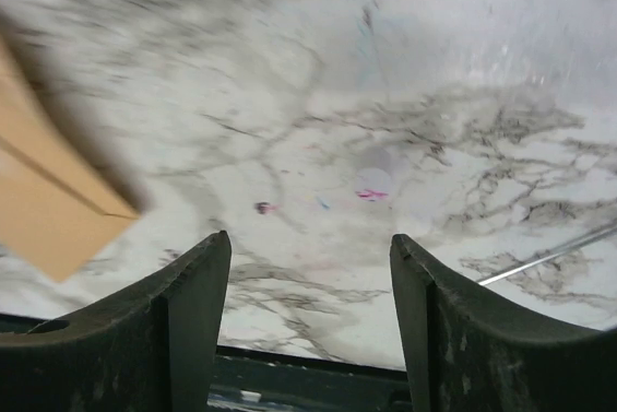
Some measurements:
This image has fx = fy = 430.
[request] fingers to the envelope how far
Reply in plain English.
[reply] The gap is 8.5 inches.
